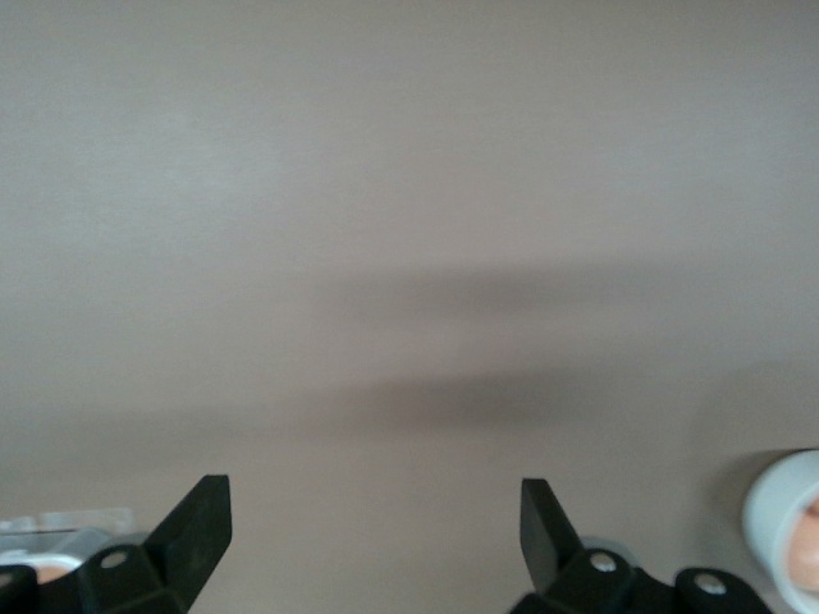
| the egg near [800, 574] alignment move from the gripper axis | 281 millimetres right, 145 millimetres down |
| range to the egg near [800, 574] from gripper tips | 354 millimetres |
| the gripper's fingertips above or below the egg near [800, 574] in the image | above |
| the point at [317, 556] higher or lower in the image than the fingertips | lower |
